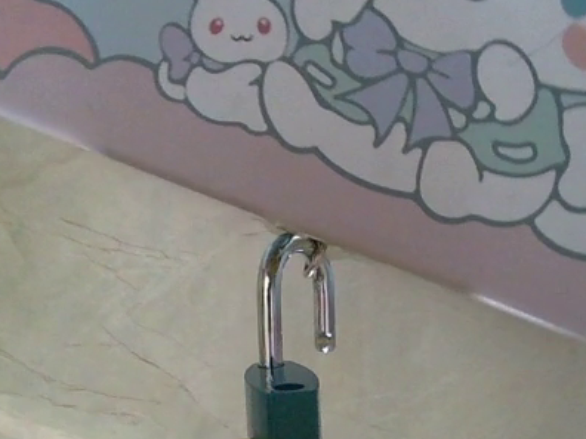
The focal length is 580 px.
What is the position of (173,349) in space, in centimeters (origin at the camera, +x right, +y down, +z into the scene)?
(-3.3, 3.6, 15.9)

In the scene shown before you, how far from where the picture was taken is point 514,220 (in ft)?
0.271

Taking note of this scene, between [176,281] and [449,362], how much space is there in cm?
7.8

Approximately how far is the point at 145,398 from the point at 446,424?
0.275 feet

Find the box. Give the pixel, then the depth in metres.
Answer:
[489,56], 0.083 metres

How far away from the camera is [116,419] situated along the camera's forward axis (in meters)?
0.159

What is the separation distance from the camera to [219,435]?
158 mm

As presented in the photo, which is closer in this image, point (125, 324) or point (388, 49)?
point (388, 49)

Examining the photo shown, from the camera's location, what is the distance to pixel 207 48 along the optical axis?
84 mm

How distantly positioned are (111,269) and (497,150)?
0.114 m

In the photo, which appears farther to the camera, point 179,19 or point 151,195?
point 151,195

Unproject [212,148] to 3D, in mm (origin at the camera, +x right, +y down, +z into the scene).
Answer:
(-12, -10, 84)

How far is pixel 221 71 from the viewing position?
0.276 ft

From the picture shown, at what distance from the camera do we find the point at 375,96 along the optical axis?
83 millimetres

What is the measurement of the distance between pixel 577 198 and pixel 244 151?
47mm

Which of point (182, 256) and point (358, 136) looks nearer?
point (358, 136)

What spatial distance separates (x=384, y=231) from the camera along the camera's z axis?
84 mm

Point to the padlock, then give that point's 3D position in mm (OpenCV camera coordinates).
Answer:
(283, 419), at (-1, 29, 82)

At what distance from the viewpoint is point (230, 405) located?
158 millimetres
